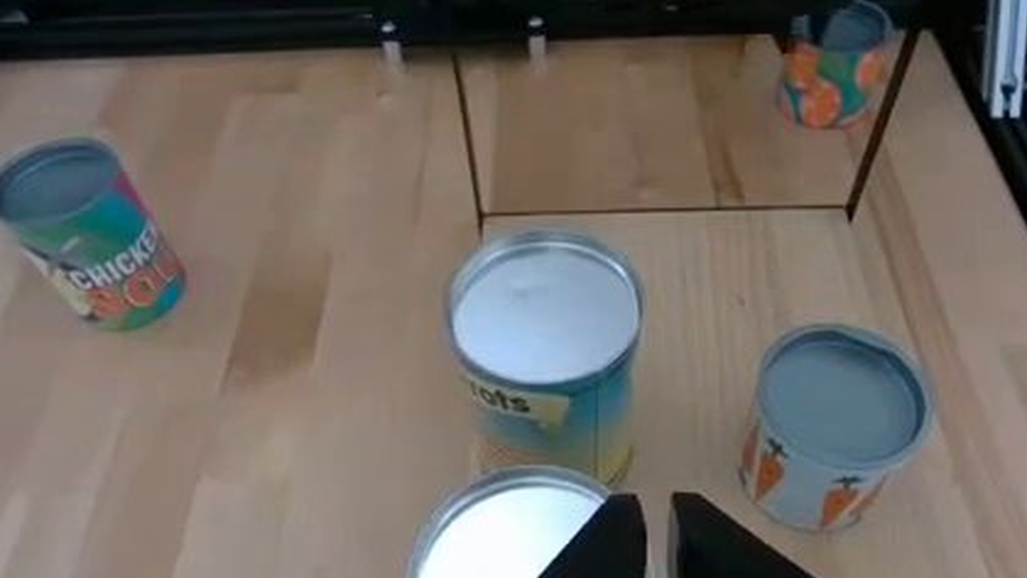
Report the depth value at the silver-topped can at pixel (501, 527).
Approx. 9.0 inches
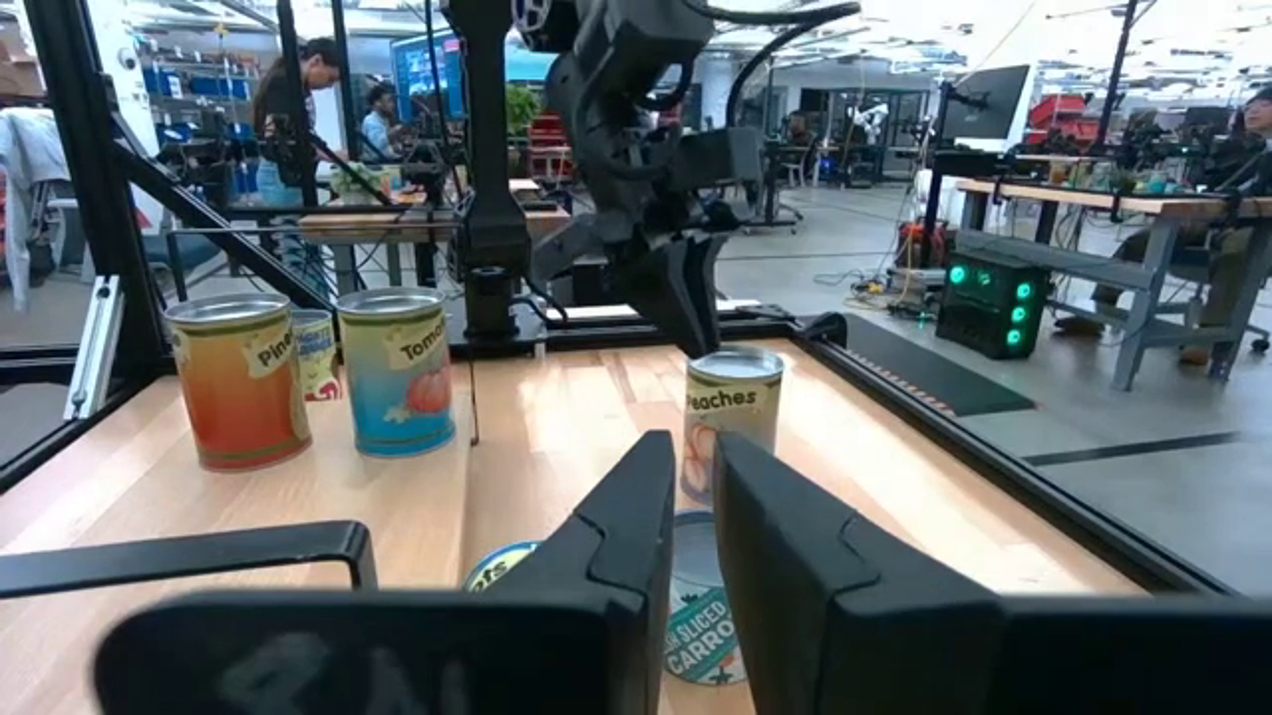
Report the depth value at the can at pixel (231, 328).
Approx. 14.9 inches
